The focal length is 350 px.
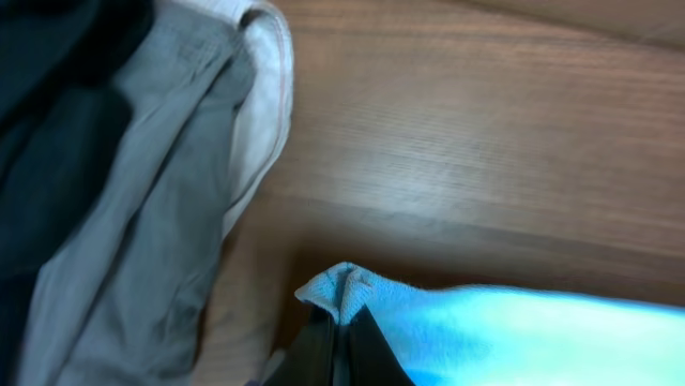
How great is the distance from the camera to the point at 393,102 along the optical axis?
0.850 ft

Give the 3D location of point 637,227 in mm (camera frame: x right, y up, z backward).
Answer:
(230, -27, -269)

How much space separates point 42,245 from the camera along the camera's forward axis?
0.13 meters

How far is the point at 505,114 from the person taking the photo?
0.26m

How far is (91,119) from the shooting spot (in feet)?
0.41

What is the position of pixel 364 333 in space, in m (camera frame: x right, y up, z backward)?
(0.004, -0.029, -0.073)

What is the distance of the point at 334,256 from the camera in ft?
0.84

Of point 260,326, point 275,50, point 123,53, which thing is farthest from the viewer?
point 260,326

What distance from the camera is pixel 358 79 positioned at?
25.8 centimetres

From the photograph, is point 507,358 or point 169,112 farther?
point 507,358

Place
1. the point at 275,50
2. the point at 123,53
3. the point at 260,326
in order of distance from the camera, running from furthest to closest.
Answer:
the point at 260,326 > the point at 275,50 > the point at 123,53

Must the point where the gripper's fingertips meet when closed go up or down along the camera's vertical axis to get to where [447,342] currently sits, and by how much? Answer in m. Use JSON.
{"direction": "down", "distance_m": 0.060}

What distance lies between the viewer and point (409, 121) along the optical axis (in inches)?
10.22

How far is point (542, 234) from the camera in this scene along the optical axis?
26.4 centimetres

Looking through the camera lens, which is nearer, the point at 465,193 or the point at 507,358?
the point at 507,358

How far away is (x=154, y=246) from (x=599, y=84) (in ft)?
1.07

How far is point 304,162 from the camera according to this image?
25.5cm

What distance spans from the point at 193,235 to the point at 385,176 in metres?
0.14

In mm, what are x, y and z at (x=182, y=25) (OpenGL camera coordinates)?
(-71, 74, -152)

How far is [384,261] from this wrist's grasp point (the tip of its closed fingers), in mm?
165

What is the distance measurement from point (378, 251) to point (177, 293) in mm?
137

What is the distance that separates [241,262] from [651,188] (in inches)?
12.62

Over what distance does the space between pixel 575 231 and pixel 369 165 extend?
0.548 feet

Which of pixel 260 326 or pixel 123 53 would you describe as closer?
pixel 123 53

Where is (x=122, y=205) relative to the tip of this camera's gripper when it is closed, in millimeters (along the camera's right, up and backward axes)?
(-92, 29, -50)

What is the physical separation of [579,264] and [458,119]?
0.15 m

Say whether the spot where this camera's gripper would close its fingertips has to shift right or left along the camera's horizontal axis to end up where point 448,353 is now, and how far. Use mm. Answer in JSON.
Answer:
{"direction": "right", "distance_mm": 68}
